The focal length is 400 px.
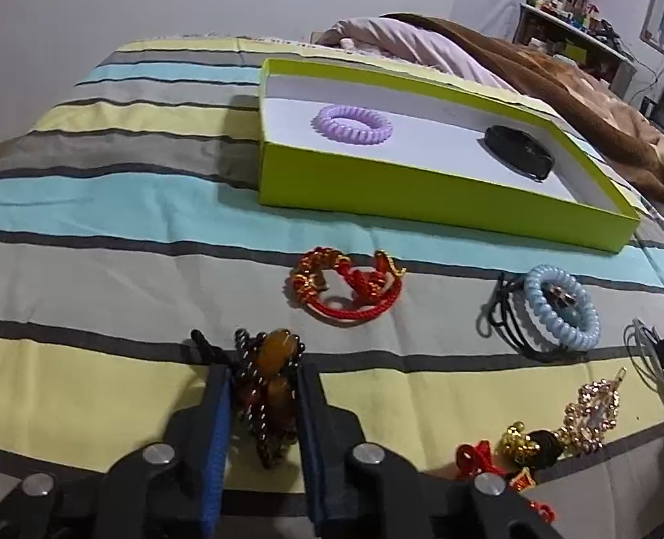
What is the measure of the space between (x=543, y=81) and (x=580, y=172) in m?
0.493

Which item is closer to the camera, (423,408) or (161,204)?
(423,408)

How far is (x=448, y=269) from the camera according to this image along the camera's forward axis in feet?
0.631

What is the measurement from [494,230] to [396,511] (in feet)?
0.625

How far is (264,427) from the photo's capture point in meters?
0.112

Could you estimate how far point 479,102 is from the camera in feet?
1.050

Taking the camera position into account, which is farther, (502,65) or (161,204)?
(502,65)

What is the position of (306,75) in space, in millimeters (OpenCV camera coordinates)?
(-15, -151, 286)

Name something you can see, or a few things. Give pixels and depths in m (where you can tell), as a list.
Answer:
- purple coil tie (352, 125)
- amber bead bracelet (271, 392)
- green tray (437, 200): 0.201 m
- red knot bracelet (346, 285)

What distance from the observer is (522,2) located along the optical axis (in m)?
1.823

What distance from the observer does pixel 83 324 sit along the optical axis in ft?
0.411

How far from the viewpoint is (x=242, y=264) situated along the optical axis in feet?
0.540

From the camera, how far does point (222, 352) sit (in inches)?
5.23

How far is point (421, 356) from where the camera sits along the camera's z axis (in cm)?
15.3

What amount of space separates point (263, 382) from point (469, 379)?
84 millimetres

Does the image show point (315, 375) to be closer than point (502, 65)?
Yes

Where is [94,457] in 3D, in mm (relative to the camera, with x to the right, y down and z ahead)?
(-69, 57, 95)

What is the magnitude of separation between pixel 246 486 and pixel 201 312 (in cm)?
6.7
